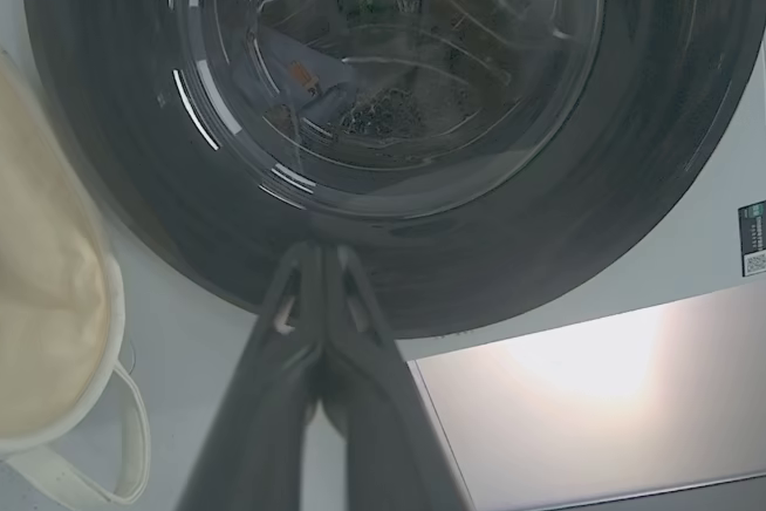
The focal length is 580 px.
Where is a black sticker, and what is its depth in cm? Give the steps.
Location: (754, 238)
Edge pixels: (755, 203), (758, 274)
Span in pixels = sqrt((758 - 755)**2 + (274 - 203)**2) = 71 px
Physical span ~ 5.7 cm
Distance from the camera = focal length * physical span / span in pixels = 580 * 5.7 / 71 = 46.6 cm
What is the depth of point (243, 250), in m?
0.47
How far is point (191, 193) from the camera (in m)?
0.46
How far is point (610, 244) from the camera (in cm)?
40.6
